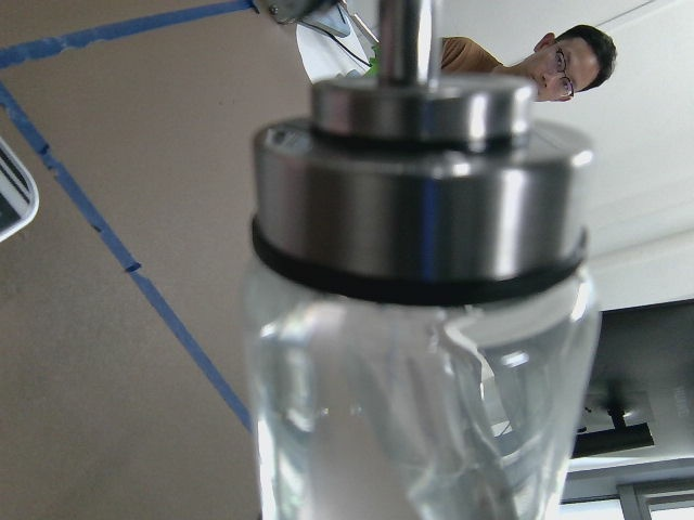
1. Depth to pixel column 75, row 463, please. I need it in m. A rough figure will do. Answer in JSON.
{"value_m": 0.23}
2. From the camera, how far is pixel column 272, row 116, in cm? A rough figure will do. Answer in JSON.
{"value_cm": 50}
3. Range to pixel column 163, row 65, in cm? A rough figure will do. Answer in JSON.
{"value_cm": 38}
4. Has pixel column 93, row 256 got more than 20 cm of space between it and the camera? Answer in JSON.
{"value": true}
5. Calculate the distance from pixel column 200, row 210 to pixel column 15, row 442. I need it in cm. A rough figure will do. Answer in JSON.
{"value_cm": 19}
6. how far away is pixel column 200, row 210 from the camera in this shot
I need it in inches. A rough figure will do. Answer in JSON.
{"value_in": 14}
